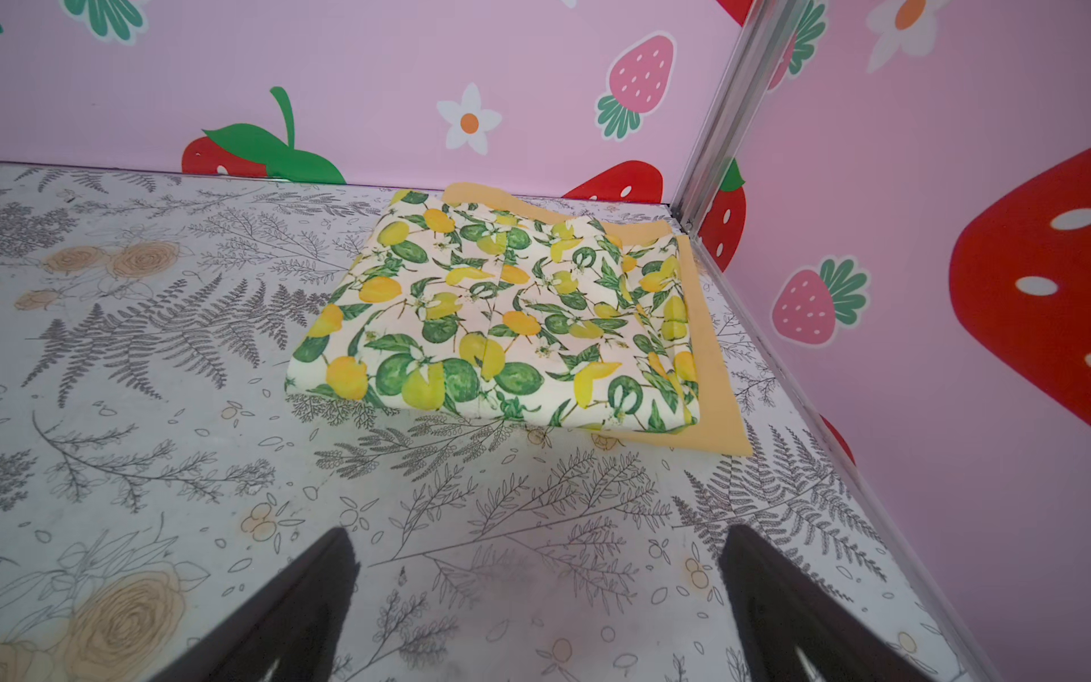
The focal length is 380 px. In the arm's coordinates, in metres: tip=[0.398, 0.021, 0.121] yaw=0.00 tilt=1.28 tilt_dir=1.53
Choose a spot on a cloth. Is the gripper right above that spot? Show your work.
Cloth: pixel (490, 314)
Going straight down, the gripper lands at: (503, 645)
Offset right in the image ~ -0.024 m
Offset up in the image ~ 0.141 m
Image right, in the arm's axes = (cos(yaw), sin(yaw)) = (cos(0.00), sin(0.00)) = (1.000, 0.000)
Image up, in the arm's axes = (-sin(yaw), cos(yaw)) = (0.000, 1.000)
Move = offset right * image right + offset up * image up = -0.024 * (1.000, 0.000) + 0.141 * (0.000, 1.000) = (-0.024, 0.141) m
Goal = tip + move = (0.398, 0.021) + (-0.024, 0.141) = (0.374, 0.162) m
Length of the move = sqrt((-0.024)**2 + 0.141**2) = 0.143 m
Lined up (within 0.02 m)? 0.143 >= 0.02, so no
